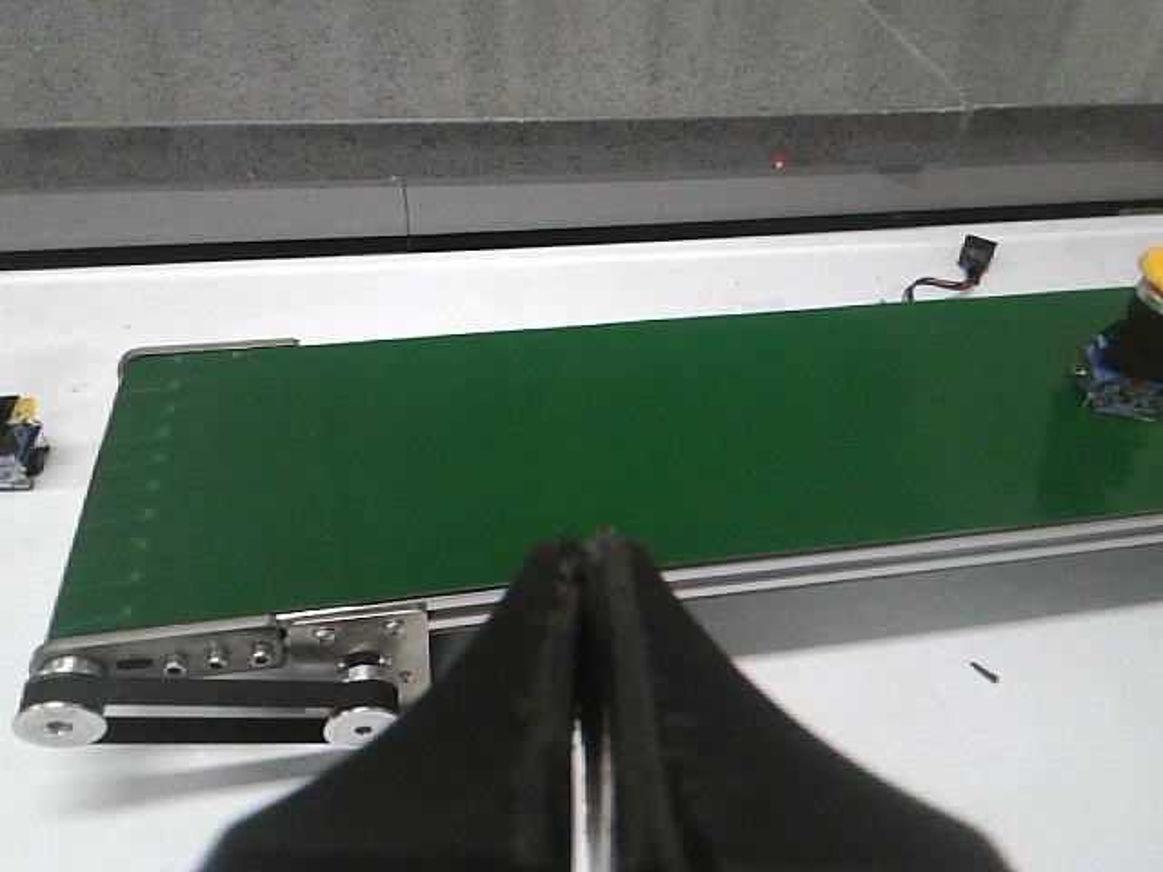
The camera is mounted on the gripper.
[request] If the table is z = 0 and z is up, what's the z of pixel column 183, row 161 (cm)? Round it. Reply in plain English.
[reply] It's 7 centimetres up.
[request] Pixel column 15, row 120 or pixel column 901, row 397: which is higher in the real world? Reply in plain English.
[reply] Pixel column 15, row 120 is higher.
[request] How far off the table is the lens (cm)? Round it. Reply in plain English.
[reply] The camera is at 34 centimetres.
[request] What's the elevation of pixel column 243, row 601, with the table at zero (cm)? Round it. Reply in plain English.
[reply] Its height is 7 centimetres.
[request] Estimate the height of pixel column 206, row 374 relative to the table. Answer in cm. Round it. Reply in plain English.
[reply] Its height is 7 centimetres.
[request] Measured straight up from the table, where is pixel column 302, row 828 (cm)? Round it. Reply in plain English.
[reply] Its height is 29 centimetres.
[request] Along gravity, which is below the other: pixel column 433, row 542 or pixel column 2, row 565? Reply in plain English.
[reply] Pixel column 2, row 565 is lower.
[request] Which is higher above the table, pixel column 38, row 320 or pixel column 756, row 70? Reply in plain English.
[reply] It's pixel column 756, row 70.
